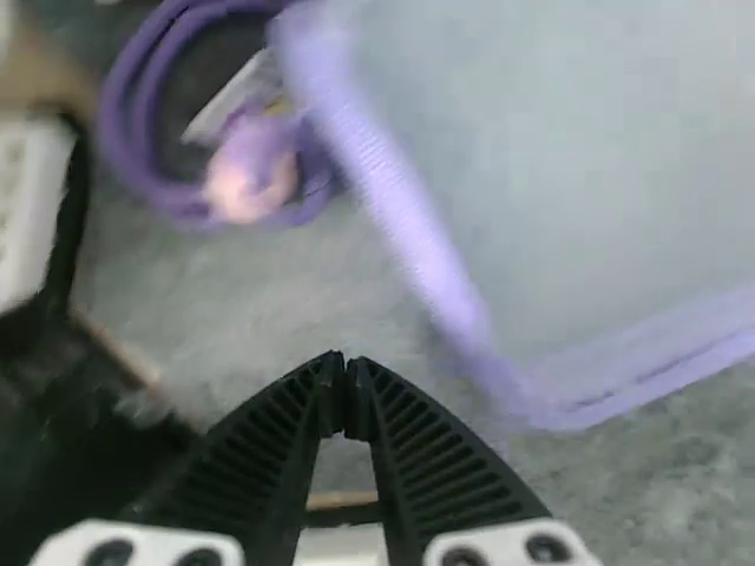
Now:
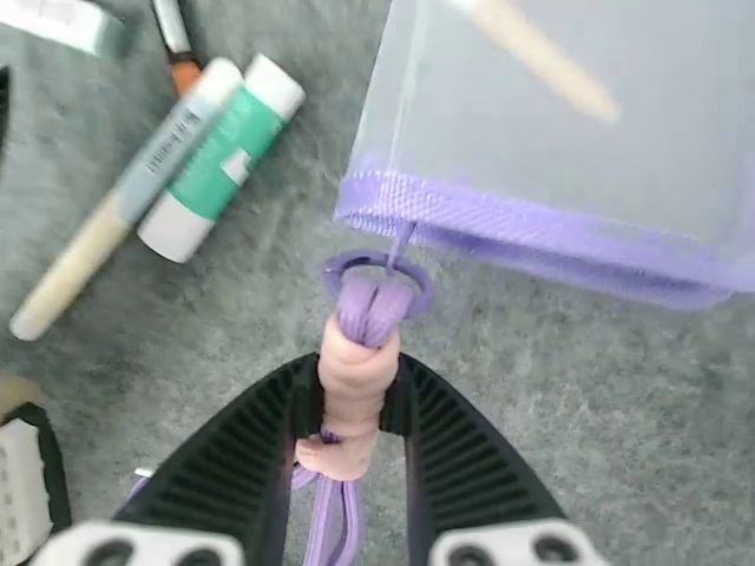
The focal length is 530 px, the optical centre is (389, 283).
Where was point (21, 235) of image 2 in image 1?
out of view
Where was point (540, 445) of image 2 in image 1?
[727, 431]
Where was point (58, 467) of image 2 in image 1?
[93, 207]
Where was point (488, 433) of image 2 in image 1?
on the gripper
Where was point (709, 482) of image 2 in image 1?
out of view
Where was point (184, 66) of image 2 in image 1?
out of view
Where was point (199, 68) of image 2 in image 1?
out of view
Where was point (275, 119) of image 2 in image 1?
out of view
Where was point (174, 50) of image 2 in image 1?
out of view
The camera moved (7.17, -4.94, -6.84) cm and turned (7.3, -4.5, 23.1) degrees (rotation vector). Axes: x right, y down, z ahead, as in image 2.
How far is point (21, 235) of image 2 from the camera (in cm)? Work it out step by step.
In image 1: out of view, so can't triangulate
Depth ≈ 21.9 cm
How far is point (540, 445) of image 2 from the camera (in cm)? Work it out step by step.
In image 1: (727, 431)
Lens distortion: small
Corrected for the turn = (727, 431) rotated by (-7.3, 4.5, -23.1) degrees = (848, 347)
Parallax in x = 848 - 540 = 308 px
Pixels from centre = 848 - 389 = 459 px
Depth = (focal length · move right - pixels from centre · move ahead) / parallax = (530 · 7.17 - 459 · (-6.84)) / 308 = (3800.1 - (-3139.56)) / 308 = 6939.66 / 308 = 22.5 cm
